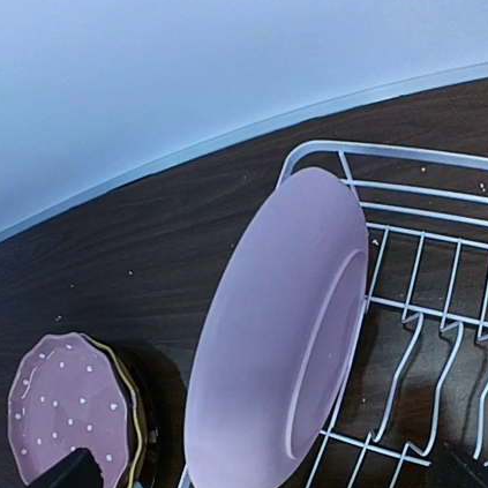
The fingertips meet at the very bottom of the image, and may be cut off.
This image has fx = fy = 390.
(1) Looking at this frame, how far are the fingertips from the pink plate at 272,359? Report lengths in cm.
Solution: 5.5
